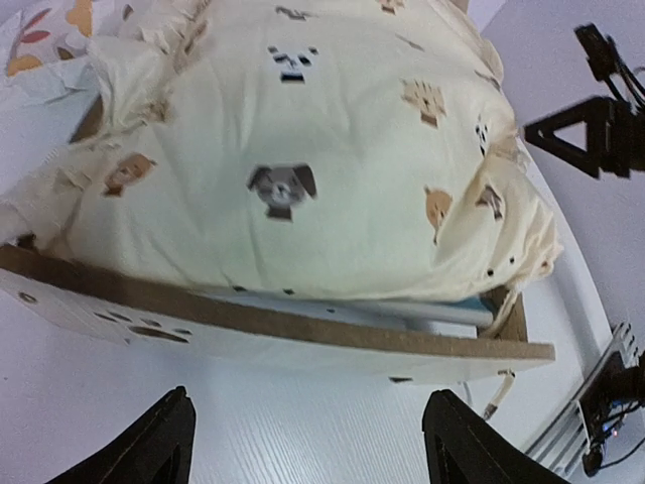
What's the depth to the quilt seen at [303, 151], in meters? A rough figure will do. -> 0.15 meters
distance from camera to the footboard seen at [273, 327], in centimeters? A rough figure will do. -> 15 centimeters
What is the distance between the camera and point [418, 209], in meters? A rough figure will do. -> 0.17 meters
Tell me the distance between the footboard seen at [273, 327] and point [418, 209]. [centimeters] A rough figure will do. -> 9 centimeters
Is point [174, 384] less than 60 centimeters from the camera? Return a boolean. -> true
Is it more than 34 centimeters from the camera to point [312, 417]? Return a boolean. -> false
